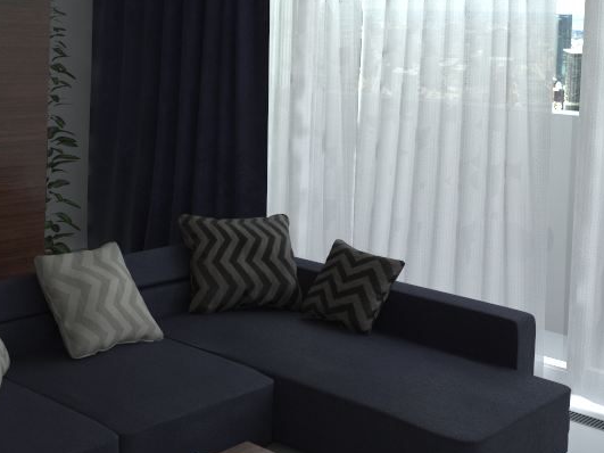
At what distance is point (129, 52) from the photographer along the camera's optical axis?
6.54 metres

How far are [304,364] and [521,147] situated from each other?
1.63 meters

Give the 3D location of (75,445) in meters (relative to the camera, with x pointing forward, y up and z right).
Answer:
(3.40, -0.72, -0.75)

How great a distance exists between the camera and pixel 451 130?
5.28 m

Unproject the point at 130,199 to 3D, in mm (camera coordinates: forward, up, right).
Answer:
(6748, 172, -1153)

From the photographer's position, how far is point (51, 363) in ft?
13.4

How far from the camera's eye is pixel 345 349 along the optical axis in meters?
4.45

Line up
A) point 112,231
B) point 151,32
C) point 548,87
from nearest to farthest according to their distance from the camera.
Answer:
point 548,87 → point 151,32 → point 112,231

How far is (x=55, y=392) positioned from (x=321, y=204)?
2.41 metres

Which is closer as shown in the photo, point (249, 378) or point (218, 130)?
point (249, 378)

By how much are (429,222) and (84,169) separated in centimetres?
267

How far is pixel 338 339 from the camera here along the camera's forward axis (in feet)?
15.0

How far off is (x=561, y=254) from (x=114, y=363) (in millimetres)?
2275

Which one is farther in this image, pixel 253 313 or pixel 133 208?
pixel 133 208

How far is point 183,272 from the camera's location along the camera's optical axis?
16.3 ft

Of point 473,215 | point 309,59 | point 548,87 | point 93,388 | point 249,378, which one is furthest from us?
point 309,59

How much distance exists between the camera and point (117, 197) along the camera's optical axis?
22.3 feet

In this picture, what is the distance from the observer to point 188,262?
5.02 metres

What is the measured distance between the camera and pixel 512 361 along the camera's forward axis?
4496 mm

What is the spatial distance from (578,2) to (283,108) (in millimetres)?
1823

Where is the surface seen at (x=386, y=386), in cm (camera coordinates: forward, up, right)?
(411, -61, 32)

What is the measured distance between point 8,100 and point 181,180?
1.51m

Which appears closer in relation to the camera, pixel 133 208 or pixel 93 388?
pixel 93 388
